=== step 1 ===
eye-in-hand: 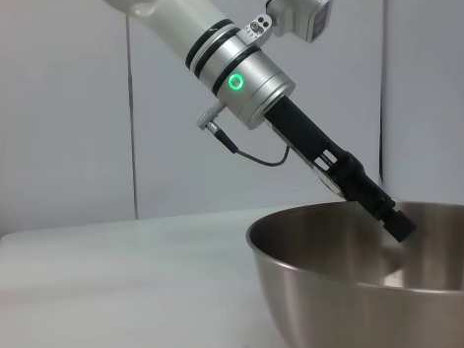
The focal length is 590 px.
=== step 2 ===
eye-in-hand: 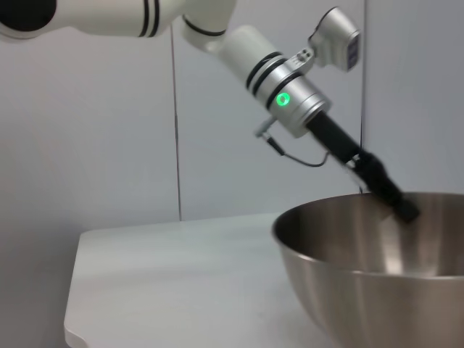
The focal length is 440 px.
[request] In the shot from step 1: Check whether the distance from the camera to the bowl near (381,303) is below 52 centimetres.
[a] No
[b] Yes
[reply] b
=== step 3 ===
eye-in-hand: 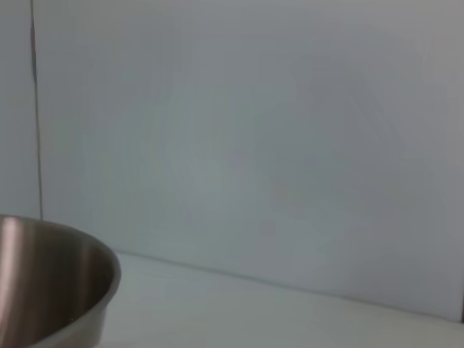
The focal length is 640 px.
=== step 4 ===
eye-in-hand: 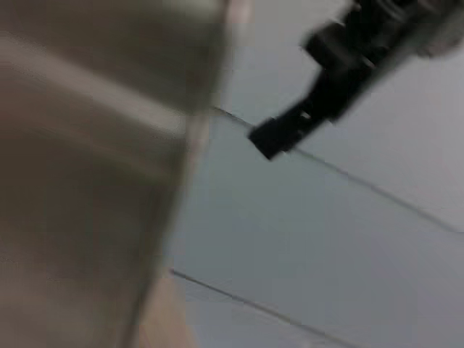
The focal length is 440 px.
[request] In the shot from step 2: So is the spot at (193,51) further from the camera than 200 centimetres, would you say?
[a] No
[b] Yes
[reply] a
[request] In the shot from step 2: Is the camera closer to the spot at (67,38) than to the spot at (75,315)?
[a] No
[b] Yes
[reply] a
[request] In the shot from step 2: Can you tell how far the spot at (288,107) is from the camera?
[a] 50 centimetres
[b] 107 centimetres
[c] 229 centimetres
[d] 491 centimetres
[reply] a
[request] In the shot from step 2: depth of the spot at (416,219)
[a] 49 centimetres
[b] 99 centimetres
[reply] a
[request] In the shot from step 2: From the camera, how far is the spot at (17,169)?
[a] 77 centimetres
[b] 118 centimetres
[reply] a
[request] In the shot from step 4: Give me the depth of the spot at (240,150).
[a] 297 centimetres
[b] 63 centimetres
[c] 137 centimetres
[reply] b
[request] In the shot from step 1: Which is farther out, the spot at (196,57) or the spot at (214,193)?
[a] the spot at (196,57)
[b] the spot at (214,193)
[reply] b
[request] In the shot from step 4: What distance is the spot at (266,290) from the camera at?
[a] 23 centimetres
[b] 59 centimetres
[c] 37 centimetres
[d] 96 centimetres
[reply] b
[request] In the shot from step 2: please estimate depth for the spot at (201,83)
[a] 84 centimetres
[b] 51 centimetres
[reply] a
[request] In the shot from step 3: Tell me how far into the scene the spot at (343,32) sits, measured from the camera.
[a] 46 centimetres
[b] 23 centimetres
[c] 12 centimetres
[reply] a
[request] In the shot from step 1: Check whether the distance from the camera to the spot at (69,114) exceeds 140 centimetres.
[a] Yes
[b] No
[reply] b
